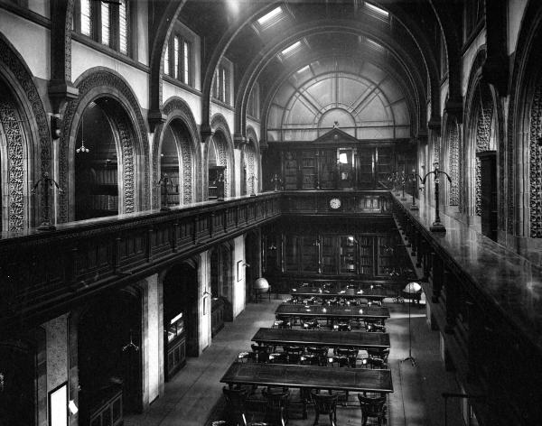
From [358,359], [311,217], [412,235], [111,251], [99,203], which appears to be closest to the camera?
[111,251]

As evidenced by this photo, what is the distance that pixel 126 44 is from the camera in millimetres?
12273

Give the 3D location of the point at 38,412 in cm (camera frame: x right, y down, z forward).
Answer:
(-381, 328, 848)

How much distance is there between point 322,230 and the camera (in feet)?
80.5

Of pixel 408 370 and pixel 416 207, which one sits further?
pixel 408 370

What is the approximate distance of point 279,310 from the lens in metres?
17.8

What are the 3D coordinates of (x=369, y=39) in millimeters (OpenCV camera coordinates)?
(3917, -6887, 20500)

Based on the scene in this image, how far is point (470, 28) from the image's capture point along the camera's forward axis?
12141mm

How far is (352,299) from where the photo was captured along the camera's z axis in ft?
71.6

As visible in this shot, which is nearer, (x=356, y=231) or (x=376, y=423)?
(x=376, y=423)

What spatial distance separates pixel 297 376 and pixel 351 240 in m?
13.6

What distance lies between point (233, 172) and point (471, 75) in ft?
34.7

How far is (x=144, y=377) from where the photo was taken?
12.4 m

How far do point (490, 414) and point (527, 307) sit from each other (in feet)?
3.73

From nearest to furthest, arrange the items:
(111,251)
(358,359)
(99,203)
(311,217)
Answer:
1. (111,251)
2. (358,359)
3. (99,203)
4. (311,217)

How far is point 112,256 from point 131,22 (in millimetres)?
7046

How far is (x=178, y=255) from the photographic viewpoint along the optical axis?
403 inches

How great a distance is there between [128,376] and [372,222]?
14498mm

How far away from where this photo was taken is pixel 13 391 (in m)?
8.29

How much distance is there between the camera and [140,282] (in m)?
12.3

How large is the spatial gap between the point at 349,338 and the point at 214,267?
734cm

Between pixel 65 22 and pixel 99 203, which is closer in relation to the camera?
pixel 65 22

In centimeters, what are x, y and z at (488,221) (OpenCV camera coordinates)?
(394, 16, 938)
